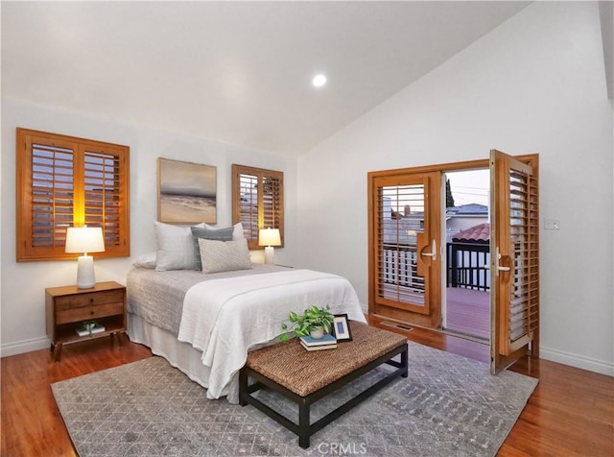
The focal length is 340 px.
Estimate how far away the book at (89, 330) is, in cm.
321.5
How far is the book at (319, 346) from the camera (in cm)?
236.3
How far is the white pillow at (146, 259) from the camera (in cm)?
364.5
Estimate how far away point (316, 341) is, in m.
2.40
